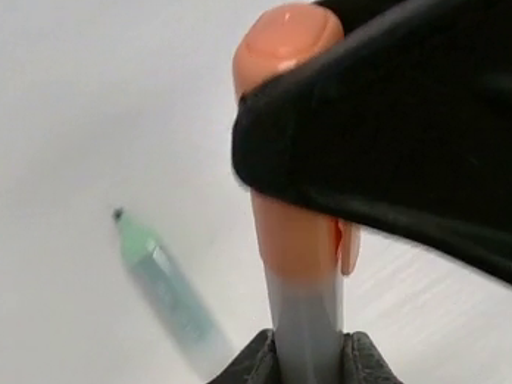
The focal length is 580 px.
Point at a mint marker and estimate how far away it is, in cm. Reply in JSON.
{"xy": [177, 305], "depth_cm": 31.2}
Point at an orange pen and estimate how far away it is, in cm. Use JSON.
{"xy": [308, 247], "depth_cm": 9.9}
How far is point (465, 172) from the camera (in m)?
0.075
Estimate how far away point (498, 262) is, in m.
0.081
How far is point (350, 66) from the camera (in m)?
0.072
